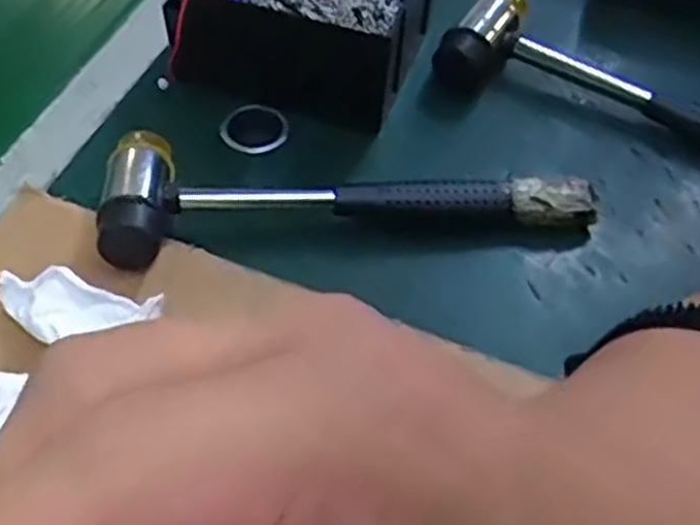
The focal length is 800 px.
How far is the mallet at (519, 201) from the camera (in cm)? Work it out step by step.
Edge pixels: (99, 201), (596, 201)
Actual size ~ 26.1 cm
Apparent size = 596 - 99 = 497 px
Depth = focal length * actual size / apparent size = 800 * 26.1 / 497 = 42.0 cm
